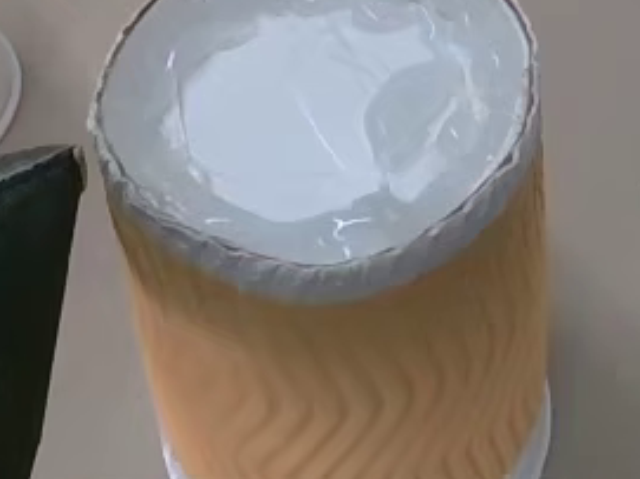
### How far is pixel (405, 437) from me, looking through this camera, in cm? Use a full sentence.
Relative to the camera, pixel (405, 437) sits at a depth of 12.4 centimetres.

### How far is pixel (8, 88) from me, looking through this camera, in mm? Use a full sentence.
Relative to the camera, pixel (8, 88) sits at a depth of 228 millimetres.

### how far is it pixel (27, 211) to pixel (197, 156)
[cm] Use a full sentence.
Pixel (197, 156) lies at a distance from pixel (27, 211) of about 2.8 centimetres.

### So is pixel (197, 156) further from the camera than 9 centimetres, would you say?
Yes

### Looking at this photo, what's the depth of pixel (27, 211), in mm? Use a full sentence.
Relative to the camera, pixel (27, 211) sits at a depth of 84 millimetres.

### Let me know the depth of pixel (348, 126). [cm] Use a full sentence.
Pixel (348, 126) has a depth from the camera of 11.1 centimetres.

